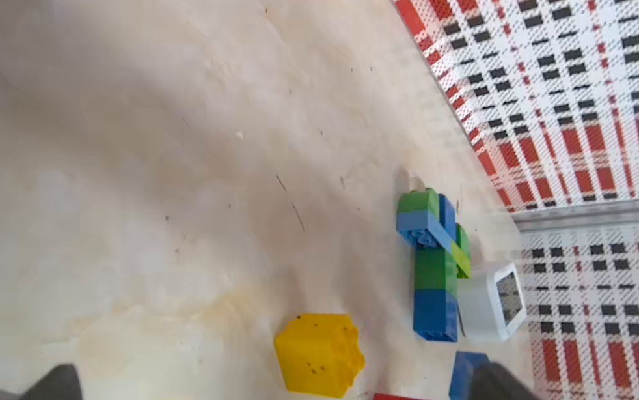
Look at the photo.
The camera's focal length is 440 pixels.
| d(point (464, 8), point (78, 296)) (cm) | 62.1 |
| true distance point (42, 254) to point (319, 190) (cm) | 21.4 |
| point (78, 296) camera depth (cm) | 18.0 |
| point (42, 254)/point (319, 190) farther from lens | point (319, 190) |
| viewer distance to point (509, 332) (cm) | 56.9 |
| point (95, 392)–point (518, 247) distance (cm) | 91.7 |
